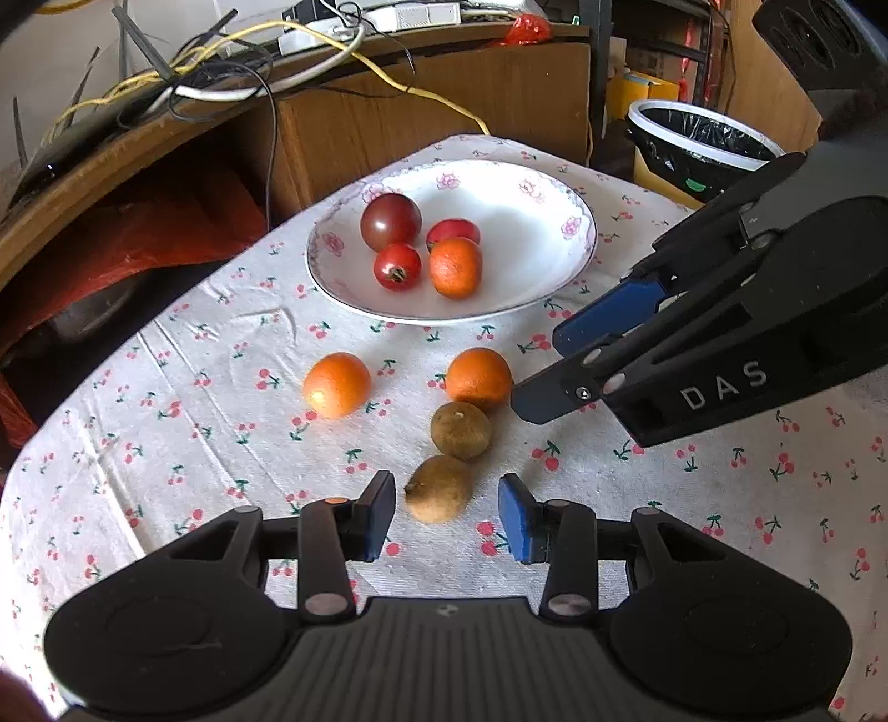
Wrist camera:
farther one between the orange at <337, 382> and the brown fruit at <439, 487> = the orange
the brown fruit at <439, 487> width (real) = 24 mm
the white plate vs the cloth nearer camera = the cloth
